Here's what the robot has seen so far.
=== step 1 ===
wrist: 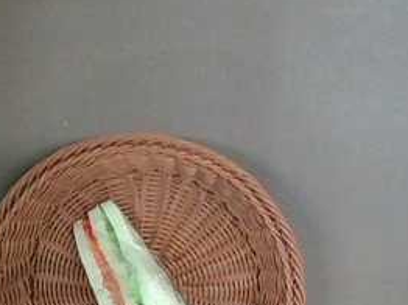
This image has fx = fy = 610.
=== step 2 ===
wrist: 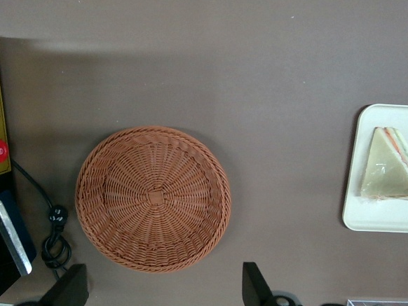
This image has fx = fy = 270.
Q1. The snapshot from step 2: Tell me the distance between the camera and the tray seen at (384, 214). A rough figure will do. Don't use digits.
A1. twenty-three inches

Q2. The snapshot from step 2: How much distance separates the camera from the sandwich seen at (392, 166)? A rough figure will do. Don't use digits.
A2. twenty-one inches

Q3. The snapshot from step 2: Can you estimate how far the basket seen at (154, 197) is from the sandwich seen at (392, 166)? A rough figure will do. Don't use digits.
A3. nineteen inches

